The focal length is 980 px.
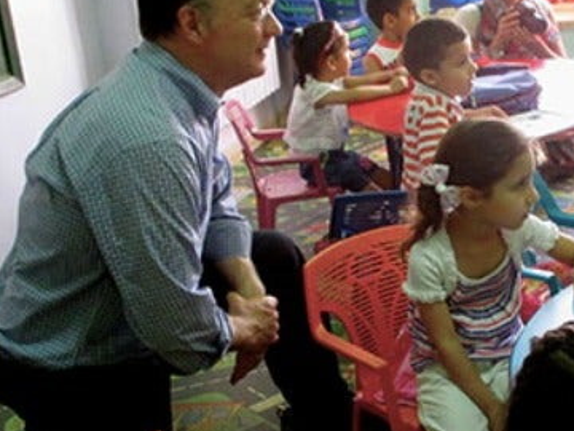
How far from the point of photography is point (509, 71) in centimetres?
356

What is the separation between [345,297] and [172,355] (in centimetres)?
48

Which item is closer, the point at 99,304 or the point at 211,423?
the point at 99,304

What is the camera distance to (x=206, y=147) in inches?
81.8

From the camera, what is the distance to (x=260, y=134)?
12.3ft

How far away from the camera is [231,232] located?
2352 millimetres

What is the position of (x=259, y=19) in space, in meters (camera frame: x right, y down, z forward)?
(-0.06, -0.40, 2.01)

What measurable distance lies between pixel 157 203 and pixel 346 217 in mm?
1114

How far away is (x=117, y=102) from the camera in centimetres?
194

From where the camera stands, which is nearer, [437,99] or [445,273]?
[445,273]

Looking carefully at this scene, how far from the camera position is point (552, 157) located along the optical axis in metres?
4.14

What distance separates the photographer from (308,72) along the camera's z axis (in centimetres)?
366

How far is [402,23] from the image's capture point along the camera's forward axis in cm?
390

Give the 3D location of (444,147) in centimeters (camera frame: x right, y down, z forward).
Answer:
(32, -14, 196)

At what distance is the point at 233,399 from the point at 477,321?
3.87 feet

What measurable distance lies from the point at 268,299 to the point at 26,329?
1.67 feet

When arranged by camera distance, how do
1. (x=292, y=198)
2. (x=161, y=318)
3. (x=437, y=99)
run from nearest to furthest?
1. (x=161, y=318)
2. (x=437, y=99)
3. (x=292, y=198)

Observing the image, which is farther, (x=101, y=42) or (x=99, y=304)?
(x=101, y=42)

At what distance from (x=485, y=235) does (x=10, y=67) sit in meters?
2.17

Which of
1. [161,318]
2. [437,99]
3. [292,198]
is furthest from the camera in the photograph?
[292,198]

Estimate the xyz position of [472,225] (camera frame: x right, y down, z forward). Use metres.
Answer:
(0.38, 0.02, 1.99)

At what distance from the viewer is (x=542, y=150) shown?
4114 millimetres

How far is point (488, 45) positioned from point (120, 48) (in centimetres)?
156
